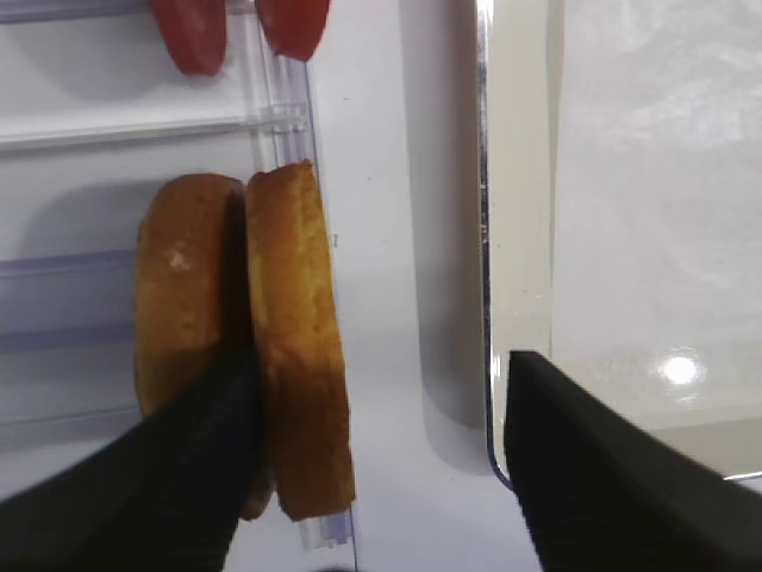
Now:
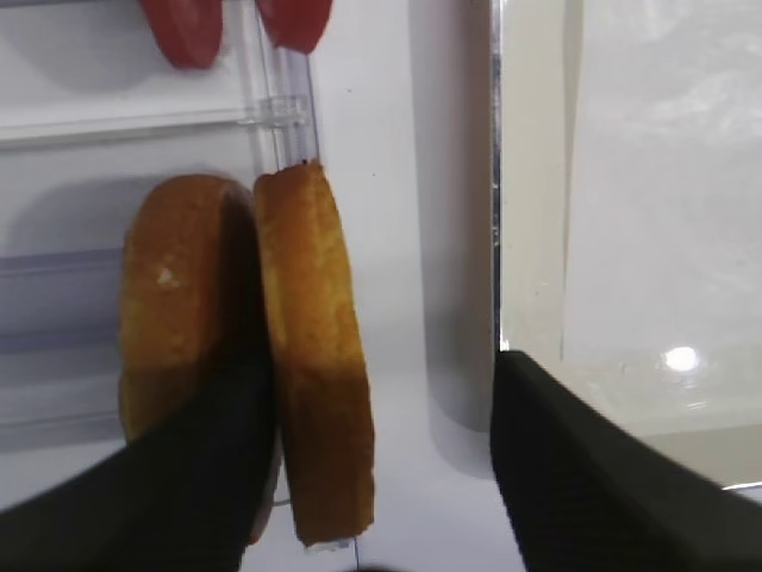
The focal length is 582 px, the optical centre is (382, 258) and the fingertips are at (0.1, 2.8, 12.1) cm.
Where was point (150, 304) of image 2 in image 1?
[164, 284]
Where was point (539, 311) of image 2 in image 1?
[528, 309]
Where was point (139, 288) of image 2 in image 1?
[153, 271]
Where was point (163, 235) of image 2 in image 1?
[175, 223]
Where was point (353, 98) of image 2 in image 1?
[350, 106]
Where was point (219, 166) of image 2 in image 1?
[222, 169]
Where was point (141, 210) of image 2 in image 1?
[153, 202]
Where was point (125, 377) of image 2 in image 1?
[138, 352]
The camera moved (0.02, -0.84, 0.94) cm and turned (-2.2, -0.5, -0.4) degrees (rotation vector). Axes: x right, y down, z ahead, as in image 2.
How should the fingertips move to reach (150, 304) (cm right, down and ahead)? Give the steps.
Same point in image 1: (164, 284)
Lens distortion: small
With the camera's turn undone = (164, 284) rotated by (2.2, 0.5, 0.4) degrees = (170, 260)
Shift in y = 260 - 304 = -44 px
Pixels from centre = 260 - 258 = 2 px
Depth = (focal length × move down - pixels from centre × move ahead) / shift = (582 × (-0.84) - 2 × 0.94) / (-44) = (-488.88 - 1.88) / (-44) = -490.76 / (-44) = 11.2 cm
Right of the camera = (x - centre x) × depth / focal length = (150 - 382) × 11.2 / 582 = -4.5 cm
Down from the camera = (y - centre y) × depth / focal length = (304 - 258) × 11.2 / 582 = 0.9 cm
From the fingertips = (right, down, depth) - fingertips = (-4.5, 0.9, 11.2) - (0.1, 2.8, 12.1) = (-4.6, -1.9, -0.9) cm
Between the fingers? no
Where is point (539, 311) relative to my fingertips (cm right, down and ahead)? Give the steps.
Same point in image 1: (528, 309)
Lens distortion: small
With the camera's turn undone = (528, 309) rotated by (2.2, 0.5, 0.4) degrees = (533, 288)
Shift in y = 288 - 311 = -23 px
Pixels from centre = 288 - 258 = 30 px
Depth = (focal length × move down - pixels from centre × move ahead) / shift = (582 × (-0.84) - 30 × 0.94) / (-23) = (-488.88 - 28.2) / (-23) = -517.08 / (-23) = 22.5 cm
Right of the camera = (x - centre x) × depth / focal length = (539 - 382) × 22.5 / 582 = 6.1 cm
Down from the camera = (y - centre y) × depth / focal length = (311 - 258) × 22.5 / 582 = 2.0 cm
From the fingertips = (right, down, depth) - fingertips = (6.1, 2.0, 22.5) - (0.1, 2.8, 12.1) = (6.0, -0.8, 10.4) cm
Between the fingers? no
